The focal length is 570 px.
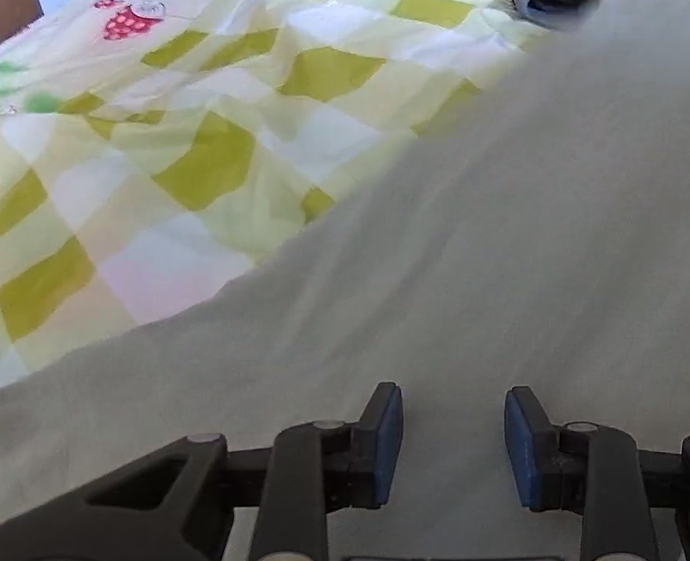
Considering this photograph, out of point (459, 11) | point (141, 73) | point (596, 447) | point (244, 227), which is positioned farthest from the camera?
point (141, 73)

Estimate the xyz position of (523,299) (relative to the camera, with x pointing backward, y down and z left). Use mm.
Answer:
(-167, 6, -54)

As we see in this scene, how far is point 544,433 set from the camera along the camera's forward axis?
0.10m

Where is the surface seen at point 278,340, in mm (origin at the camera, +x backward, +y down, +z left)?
(-194, 20, 23)

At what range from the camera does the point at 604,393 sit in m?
0.14

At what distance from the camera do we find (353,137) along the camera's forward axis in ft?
0.89

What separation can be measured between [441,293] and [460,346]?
0.066 feet

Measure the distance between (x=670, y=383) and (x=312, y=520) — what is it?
0.377 ft

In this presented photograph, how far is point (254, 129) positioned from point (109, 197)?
91mm

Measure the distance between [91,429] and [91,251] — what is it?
0.353 feet

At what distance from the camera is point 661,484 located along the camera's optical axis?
81 millimetres

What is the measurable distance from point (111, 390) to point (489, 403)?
0.14m

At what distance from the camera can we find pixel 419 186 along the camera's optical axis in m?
0.21

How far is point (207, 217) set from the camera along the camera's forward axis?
269mm

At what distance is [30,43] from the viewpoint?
69.8 cm

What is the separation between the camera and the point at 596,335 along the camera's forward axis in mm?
154

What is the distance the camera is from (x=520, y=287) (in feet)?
0.56

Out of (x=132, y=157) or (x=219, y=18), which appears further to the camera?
(x=219, y=18)

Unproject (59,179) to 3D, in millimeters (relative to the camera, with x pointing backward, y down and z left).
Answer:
(-328, -61, 183)

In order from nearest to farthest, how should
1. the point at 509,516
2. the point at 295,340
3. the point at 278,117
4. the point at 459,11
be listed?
the point at 509,516 < the point at 295,340 < the point at 278,117 < the point at 459,11

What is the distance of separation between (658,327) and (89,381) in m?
0.20

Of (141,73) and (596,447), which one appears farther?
(141,73)
